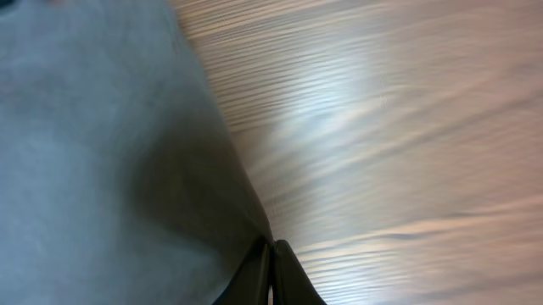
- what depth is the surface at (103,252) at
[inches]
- Roughly 10.4 in
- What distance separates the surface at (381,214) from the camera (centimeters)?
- Roughly 25.7 cm
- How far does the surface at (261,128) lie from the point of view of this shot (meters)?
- Roughly 0.251 m
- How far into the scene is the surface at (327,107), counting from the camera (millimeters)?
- Roughly 248 mm
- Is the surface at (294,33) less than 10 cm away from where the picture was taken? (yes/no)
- No
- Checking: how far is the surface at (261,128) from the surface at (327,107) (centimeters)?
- Roughly 6.2 cm
